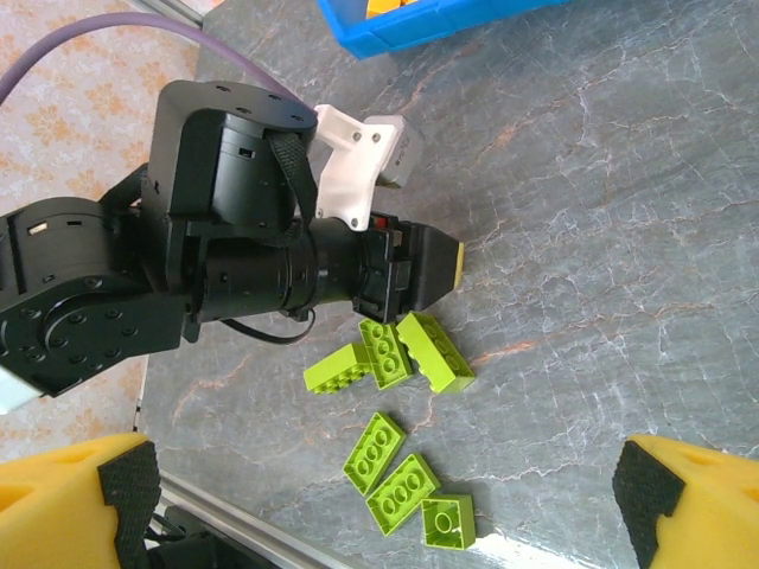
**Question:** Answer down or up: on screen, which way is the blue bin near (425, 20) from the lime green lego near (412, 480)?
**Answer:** up

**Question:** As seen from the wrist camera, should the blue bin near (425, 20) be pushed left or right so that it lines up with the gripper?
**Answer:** left

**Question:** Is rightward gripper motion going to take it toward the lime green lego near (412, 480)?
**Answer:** yes

